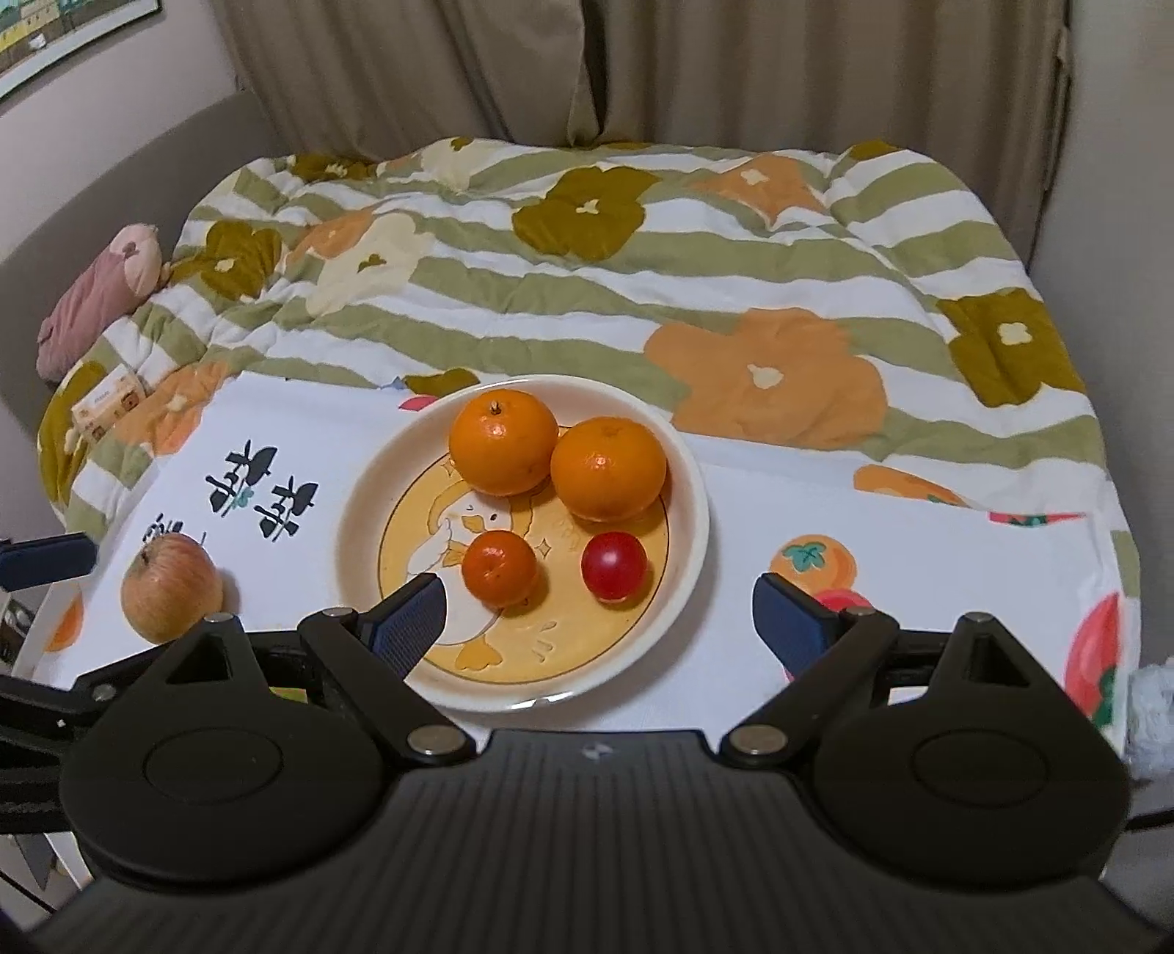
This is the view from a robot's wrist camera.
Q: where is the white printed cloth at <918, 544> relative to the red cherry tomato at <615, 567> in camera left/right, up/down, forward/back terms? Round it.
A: 17 cm to the right, 0 cm up, 1 cm forward
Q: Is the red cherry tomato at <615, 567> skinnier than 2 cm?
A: no
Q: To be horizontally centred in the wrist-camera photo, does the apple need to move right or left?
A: right
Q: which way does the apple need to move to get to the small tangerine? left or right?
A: right
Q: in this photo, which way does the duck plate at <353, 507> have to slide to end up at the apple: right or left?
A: left
